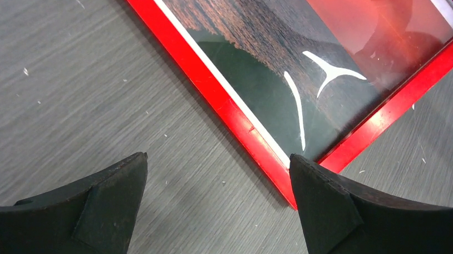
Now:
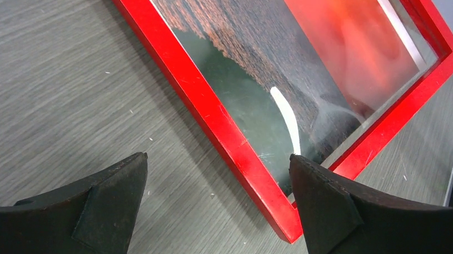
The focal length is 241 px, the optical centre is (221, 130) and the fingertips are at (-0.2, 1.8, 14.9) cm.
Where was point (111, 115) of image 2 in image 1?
[130, 117]
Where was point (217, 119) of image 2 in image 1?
[228, 110]
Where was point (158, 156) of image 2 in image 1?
[173, 150]
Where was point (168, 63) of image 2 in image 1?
[182, 64]
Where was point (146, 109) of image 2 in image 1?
[160, 109]
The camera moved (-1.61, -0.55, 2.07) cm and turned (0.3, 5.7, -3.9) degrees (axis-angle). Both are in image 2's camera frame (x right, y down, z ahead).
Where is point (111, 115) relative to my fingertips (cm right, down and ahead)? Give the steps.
In image 1: (130, 117)
Lens distortion: small
Corrected for the turn = (130, 117) rotated by (-0.3, -5.7, 3.9) degrees = (103, 110)
Shift in x = 103 - 111 = -8 px, too small to triangulate
Depth by eye ≈ 18.5 cm
Right of the camera = (x - centre x) × depth / focal length = (111 - 221) × 18.5 / 241 = -8.4 cm
Down from the camera = (y - centre y) × depth / focal length = (115 - 130) × 18.5 / 241 = -1.2 cm
From the fingertips = (right, down, depth) - fingertips = (-8.4, -1.2, 18.5) - (-0.2, 1.8, 14.9) = (-8.2, -3.0, 3.6) cm
Would closing now pinch that exact spot? no
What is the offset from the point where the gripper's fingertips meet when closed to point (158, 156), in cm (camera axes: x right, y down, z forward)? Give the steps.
In image 1: (173, 150)
Lens distortion: small
Corrected for the turn = (173, 150) rotated by (-0.3, -5.7, 3.9) degrees = (146, 148)
Shift in x = 146 - 158 = -12 px
Pixels from centre = 146 - 221 = -75 px
Depth = (focal length × move right - pixels from centre × move ahead) / shift = (241 × (-1.61) - (-75) × 2.07) / (-12) = (-388.01 - (-155.25)) / (-12) = -232.76 / (-12) = 19.4 cm
Right of the camera = (x - centre x) × depth / focal length = (158 - 221) × 19.4 / 241 = -5.1 cm
Down from the camera = (y - centre y) × depth / focal length = (156 - 130) × 19.4 / 241 = 2.1 cm
From the fingertips = (right, down, depth) - fingertips = (-5.1, 2.1, 19.4) - (-0.2, 1.8, 14.9) = (-4.9, 0.3, 4.5) cm
Would closing now pinch that exact spot? no
